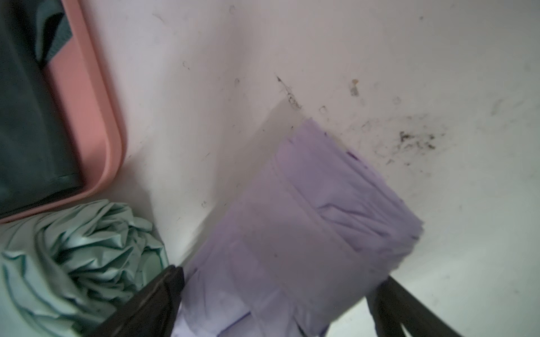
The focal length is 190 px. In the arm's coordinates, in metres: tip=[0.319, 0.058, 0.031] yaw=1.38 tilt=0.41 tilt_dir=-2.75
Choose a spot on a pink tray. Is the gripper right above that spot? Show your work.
Pink tray: pixel (74, 77)
Spot straight below the gripper: (272, 274)
Gap right in the picture ≈ -0.147 m
Gap up in the picture ≈ 0.102 m
Picture right, in the arm's axes = (cos(yaw), sin(yaw)) = (cos(1.38), sin(1.38)) = (0.190, 0.982)
Picture up, in the arm's axes = (-sin(yaw), cos(yaw)) = (-0.982, 0.190)
Move = gap right × picture right + gap up × picture up = -0.147 × (0.190, 0.982) + 0.102 × (-0.982, 0.190) = (-0.128, -0.125) m
Goal = tip + move = (0.319, 0.058) + (-0.128, -0.125) = (0.191, -0.067) m
Length of the move = √((-0.128)² + (-0.125)²) = 0.179 m
Lined up (within 0.02 m)? 0.179 ≥ 0.02, so no
